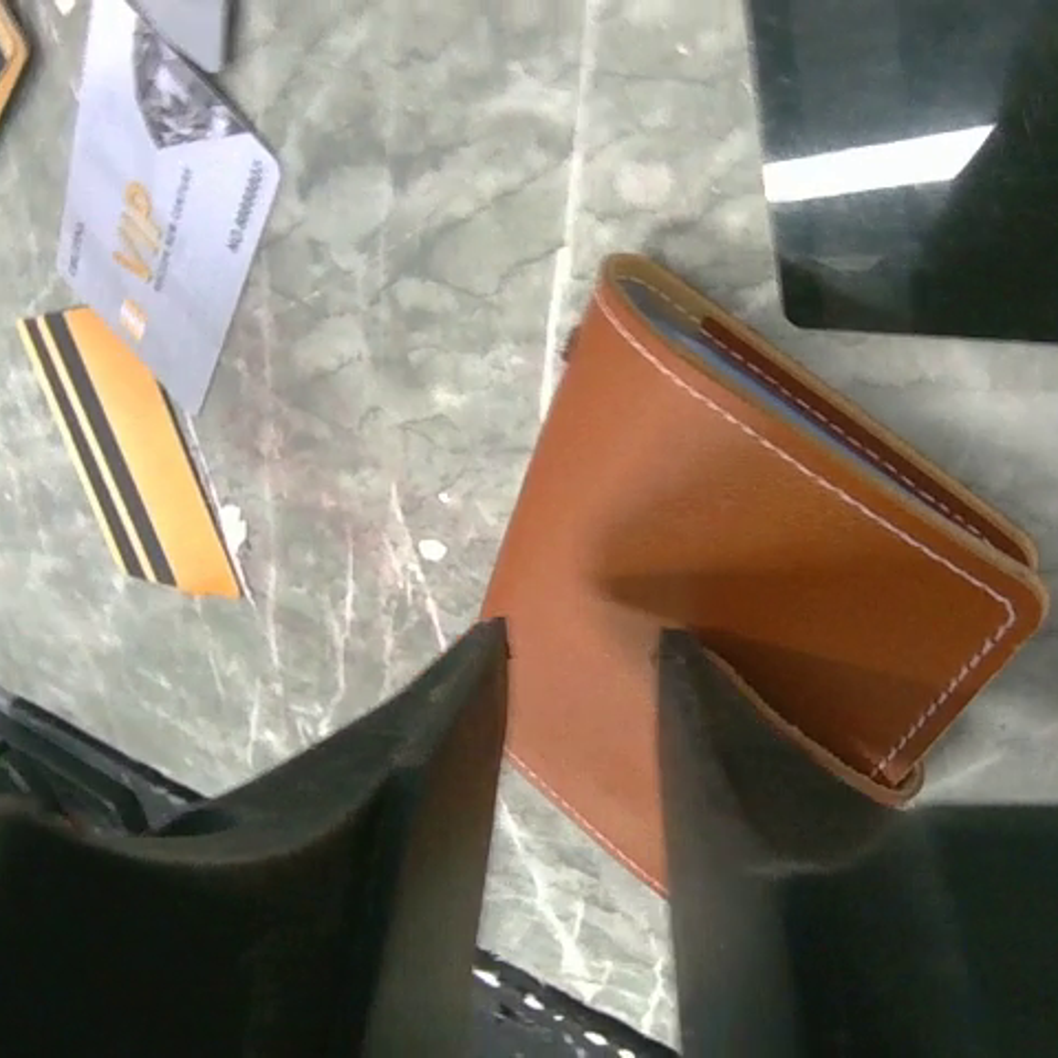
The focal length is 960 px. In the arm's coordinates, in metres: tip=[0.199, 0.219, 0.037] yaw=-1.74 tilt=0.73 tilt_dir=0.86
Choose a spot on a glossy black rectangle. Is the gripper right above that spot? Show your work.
Glossy black rectangle: pixel (1010, 166)
Going straight down, the gripper lands at: (602, 625)
Gap right in the image ≈ 0.045 m
Gap up in the image ≈ 0.072 m
Image right, in the arm's axes = (cos(yaw), sin(yaw)) = (cos(-1.74), sin(-1.74)) = (-0.168, -0.986)
Image up, in the arm's axes = (-sin(yaw), cos(yaw)) = (0.986, -0.168)
Move = gap right * image right + gap up * image up = 0.045 * (-0.168, -0.986) + 0.072 * (0.986, -0.168) = (0.063, -0.056) m
Goal = tip + move = (0.199, 0.219) + (0.063, -0.056) = (0.262, 0.163) m
Length of the move = sqrt(0.063^2 + (-0.056)^2) = 0.084 m
Lined up (within 0.02 m)? 0.084 >= 0.02, so no
